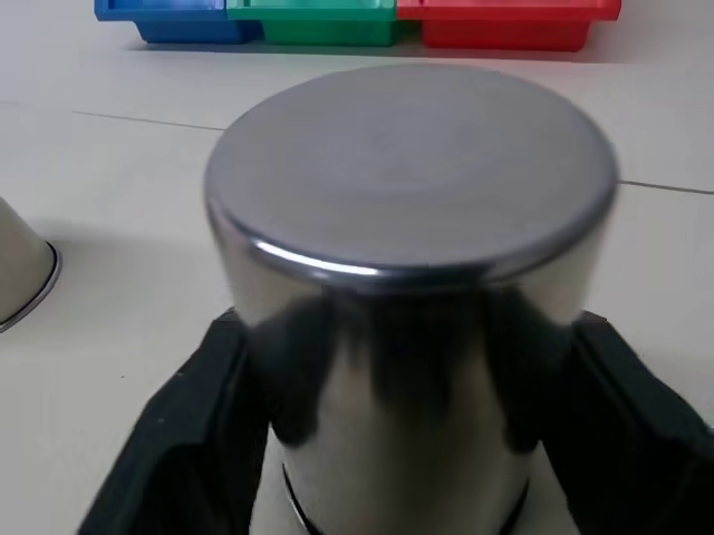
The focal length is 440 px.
Could you work out the distance between the surface at (397, 149) and the surface at (242, 337)? Report lengths in mm.
38 millimetres

distance from camera to the surface at (591, 51)? Report lengths in mm.
271 millimetres

What's the range from the camera to the surface at (107, 18)? Report lengths in mm.
322 millimetres

Depth of the surface at (242, 337) from the viewer? Report lengths in mm.
71 millimetres

What is the depth value of the surface at (397, 149)? Report lengths in mm.
63 millimetres

